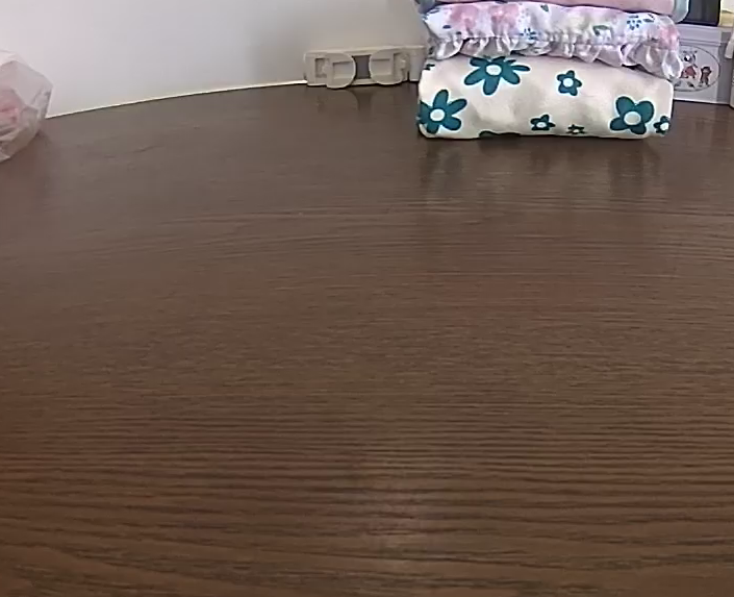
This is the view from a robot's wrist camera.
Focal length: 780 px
How far back from the lens is the surface at column 390, row 182? -> around 42.1 centimetres
How far away from the viewer does the surface at column 726, row 248 sit? -> around 32.4 centimetres
What's the depth of the surface at column 114, row 364 in this frame? -> around 27.8 centimetres
Depth estimate for the surface at column 541, row 309, please. -> around 28.4 centimetres
Any idea how far the surface at column 540, row 206 is from the surface at column 541, row 309? -> around 10.6 centimetres
Can you tell if the surface at column 508, row 160 is closer to the camera than the surface at column 540, row 206? -> no
Can you tell if the surface at column 526, row 238 is more than 50 centimetres away from the camera? -> no
